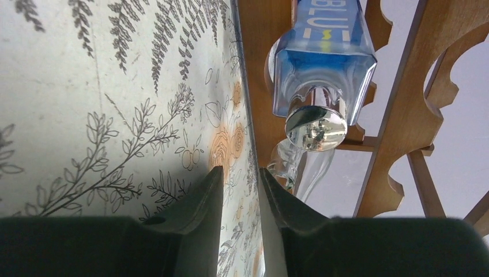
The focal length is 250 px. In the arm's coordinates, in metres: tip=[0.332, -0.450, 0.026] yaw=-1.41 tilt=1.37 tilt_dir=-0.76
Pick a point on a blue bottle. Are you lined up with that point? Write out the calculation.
Blue bottle: pixel (323, 57)
Going straight down, the gripper lands at: (210, 169)
Offset right in the image ≈ 0.030 m
Offset up in the image ≈ 0.068 m
Image right, in the arm's axes = (cos(yaw), sin(yaw)) = (cos(-1.41), sin(-1.41)) = (0.160, -0.987)
Image up, in the arm's axes = (-sin(yaw), cos(yaw)) = (0.987, 0.160)
Move = offset right × image right + offset up × image up = 0.030 × (0.160, -0.987) + 0.068 × (0.987, 0.160) = (0.072, -0.019) m
Goal = tip + move = (0.332, -0.450) + (0.072, -0.019) = (0.404, -0.469) m
Distance to move = √(0.072² + (-0.019)²) = 0.074 m
Lined up (within 0.02 m)? 0.074 ≥ 0.02, so no
